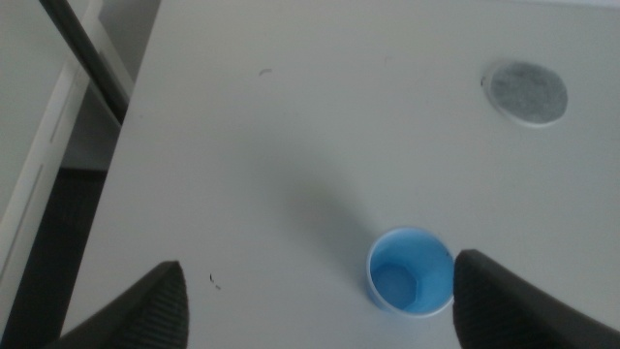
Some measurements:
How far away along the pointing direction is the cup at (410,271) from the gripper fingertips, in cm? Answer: 24.6
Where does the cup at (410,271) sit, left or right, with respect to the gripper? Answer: right
